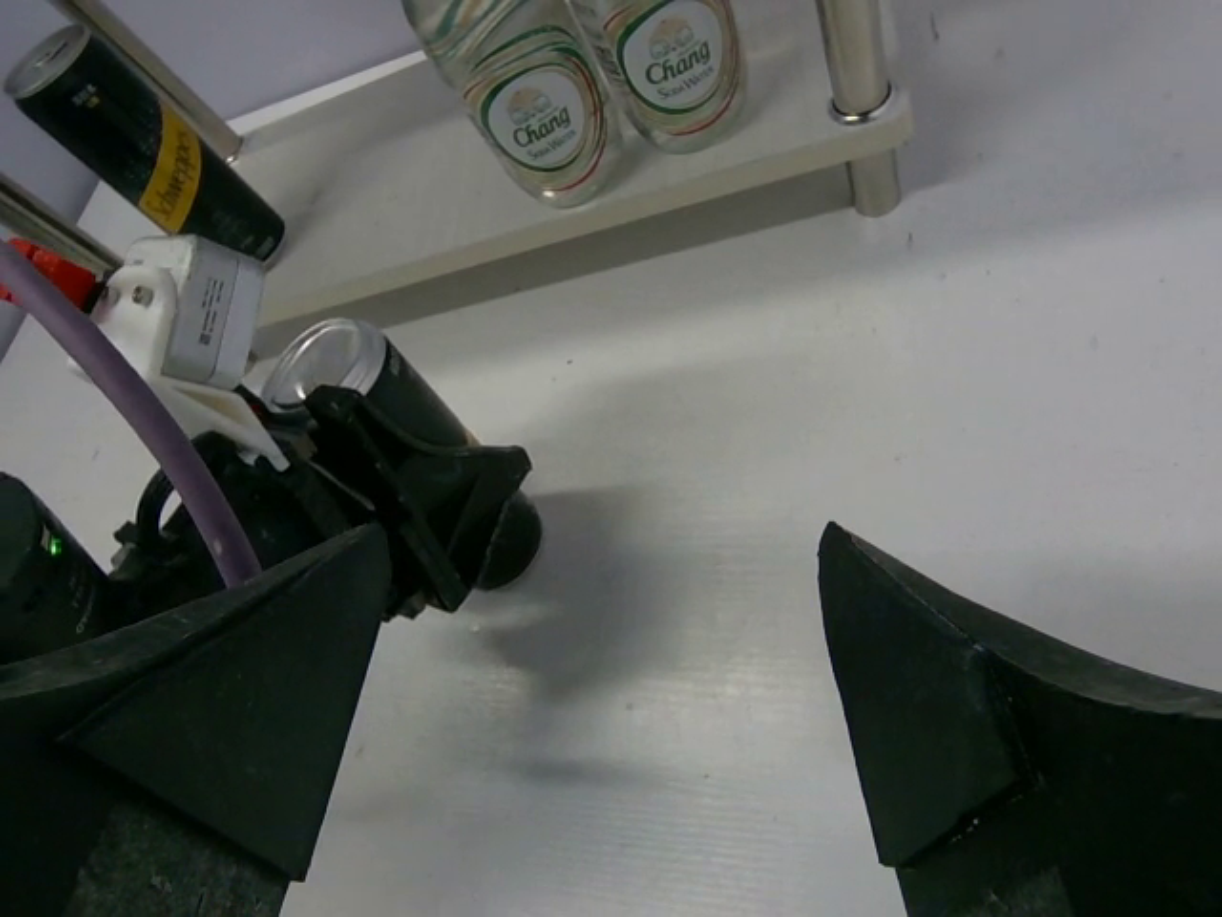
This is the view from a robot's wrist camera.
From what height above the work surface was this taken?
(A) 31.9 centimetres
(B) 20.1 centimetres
A
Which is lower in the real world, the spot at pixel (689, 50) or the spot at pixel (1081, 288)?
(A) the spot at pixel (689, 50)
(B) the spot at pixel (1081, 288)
B
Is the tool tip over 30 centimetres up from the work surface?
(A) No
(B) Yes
A
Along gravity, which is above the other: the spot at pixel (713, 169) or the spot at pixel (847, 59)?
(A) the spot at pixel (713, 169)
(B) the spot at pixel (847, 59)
B
